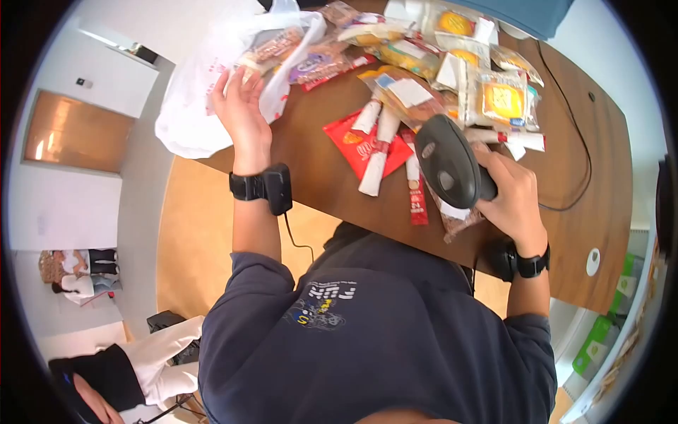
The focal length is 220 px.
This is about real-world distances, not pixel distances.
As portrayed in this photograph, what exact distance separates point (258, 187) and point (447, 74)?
31.7 centimetres

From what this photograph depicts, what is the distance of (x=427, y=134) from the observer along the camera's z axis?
0.203 meters

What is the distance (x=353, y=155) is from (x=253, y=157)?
149mm

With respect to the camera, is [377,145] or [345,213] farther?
[345,213]

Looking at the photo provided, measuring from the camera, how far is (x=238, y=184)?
266 millimetres

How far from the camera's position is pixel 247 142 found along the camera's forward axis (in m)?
0.251

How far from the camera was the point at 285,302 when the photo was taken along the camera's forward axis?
0.207 meters

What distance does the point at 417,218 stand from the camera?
1.013ft

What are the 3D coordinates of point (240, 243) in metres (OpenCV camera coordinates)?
(-0.152, 0.052, 0.303)

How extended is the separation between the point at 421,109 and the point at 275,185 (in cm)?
22.3

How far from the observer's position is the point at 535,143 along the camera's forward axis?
0.634 ft

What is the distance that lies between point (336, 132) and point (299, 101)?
0.364ft

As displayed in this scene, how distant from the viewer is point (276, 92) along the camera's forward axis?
12.74 inches

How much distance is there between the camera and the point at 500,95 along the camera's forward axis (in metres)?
0.203

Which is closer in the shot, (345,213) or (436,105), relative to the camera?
(436,105)

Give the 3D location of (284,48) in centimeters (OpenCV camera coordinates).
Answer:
(-11.6, -32.6, 34.0)

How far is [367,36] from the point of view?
0.296m

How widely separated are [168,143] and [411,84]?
48.8 centimetres

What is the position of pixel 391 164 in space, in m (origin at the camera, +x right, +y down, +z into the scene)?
(0.076, -0.068, 0.322)

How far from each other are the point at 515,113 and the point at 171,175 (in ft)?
6.474
